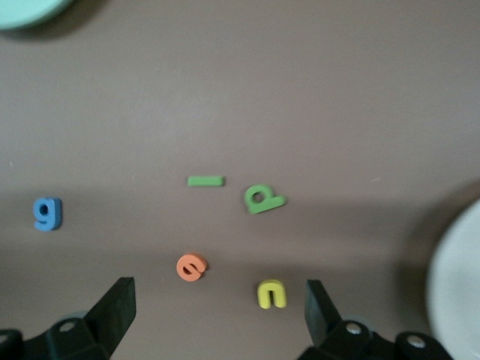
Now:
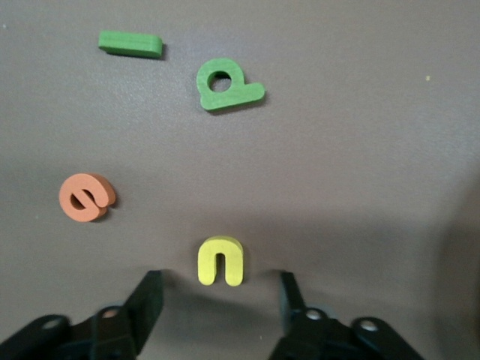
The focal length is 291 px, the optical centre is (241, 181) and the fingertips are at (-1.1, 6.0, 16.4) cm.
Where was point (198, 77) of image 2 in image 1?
[246, 196]
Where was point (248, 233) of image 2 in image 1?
[285, 277]
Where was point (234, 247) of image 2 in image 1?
[278, 286]
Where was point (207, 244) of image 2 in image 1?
[262, 285]
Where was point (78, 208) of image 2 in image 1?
[187, 274]
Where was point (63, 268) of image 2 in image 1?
[183, 308]
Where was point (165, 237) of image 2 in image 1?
[237, 284]
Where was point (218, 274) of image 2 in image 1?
[271, 302]
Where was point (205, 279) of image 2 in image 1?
[264, 305]
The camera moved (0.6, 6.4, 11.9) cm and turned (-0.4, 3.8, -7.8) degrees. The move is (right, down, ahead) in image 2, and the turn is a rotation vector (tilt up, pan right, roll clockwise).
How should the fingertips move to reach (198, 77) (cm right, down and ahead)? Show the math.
Match in image 1: (246, 196)
Lens distortion: small
Corrected for the turn = (246, 196) rotated by (0.4, -3.8, 7.8) degrees = (225, 193)
Parallax in y = 193 - 77 = 116 px
Pixels from centre = 193 - 181 = 12 px
Depth = (focal length * move down - pixels from centre * move ahead) / parallax = (291 * 6.4 - 12 * 11.9) / 116 = (1862.4 - 142.8) / 116 = 1719.6 / 116 = 14.8 cm
Right of the camera = (x - centre x) * depth / focal length = (198 - 241) * 14.8 / 291 = -2.2 cm
Down from the camera = (y - centre y) * depth / focal length = (77 - 181) * 14.8 / 291 = -5.3 cm
Offset = (right, down, depth) - fingertips = (-2.2, -5.3, 14.8) - (-1.1, 6.0, 16.4) = (-1.1, -11.3, -1.6) cm
If I closed now, would that point be between the fingertips? no
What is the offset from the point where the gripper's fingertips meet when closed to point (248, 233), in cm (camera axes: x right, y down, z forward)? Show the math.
Match in image 1: (285, 277)
Lens distortion: small
Corrected for the turn = (285, 277) rotated by (0.4, -3.8, 7.8) degrees = (252, 278)
Parallax in y = 278 - 233 = 45 px
Pixels from centre = 278 - 181 = 97 px
Depth = (focal length * move down - pixels from centre * move ahead) / parallax = (291 * 6.4 - 97 * 11.9) / 45 = (1862.4 - 1154.3) / 45 = 708.1 / 45 = 15.7 cm
Right of the camera = (x - centre x) * depth / focal length = (248 - 241) * 15.7 / 291 = 0.4 cm
Down from the camera = (y - centre y) * depth / focal length = (233 - 181) * 15.7 / 291 = 2.8 cm
Offset = (right, down, depth) - fingertips = (0.4, 2.8, 15.7) - (-1.1, 6.0, 16.4) = (1.5, -3.2, -0.7) cm
If I closed now, would that point be between the fingertips? no
